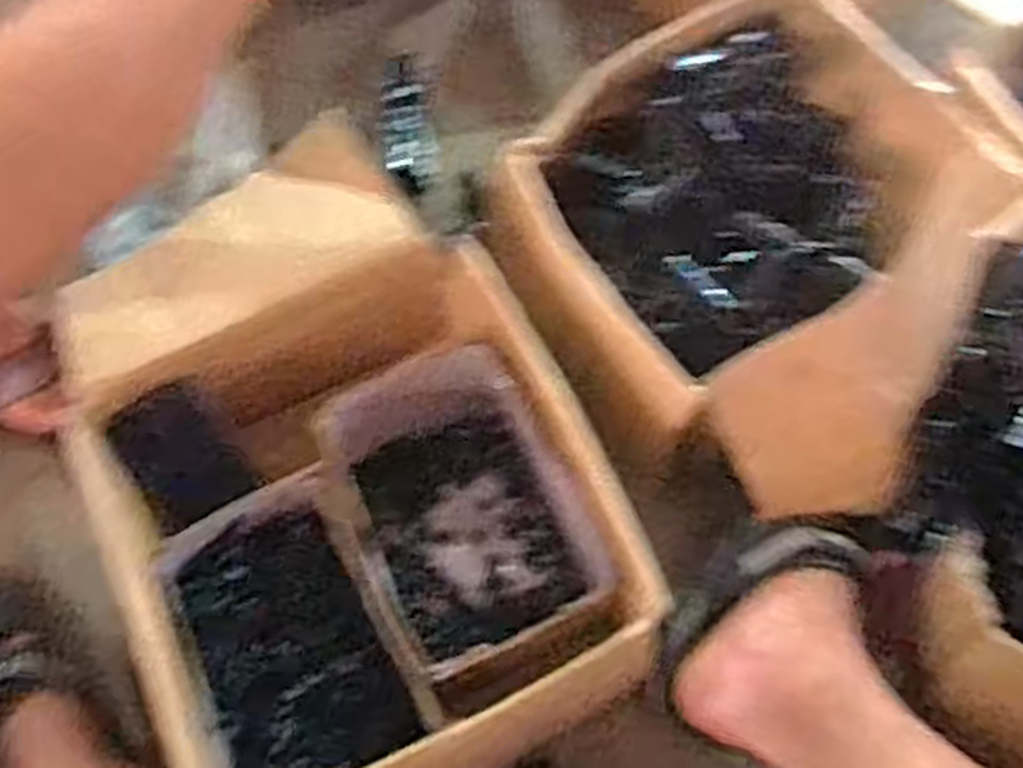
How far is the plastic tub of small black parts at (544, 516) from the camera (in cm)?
74.8
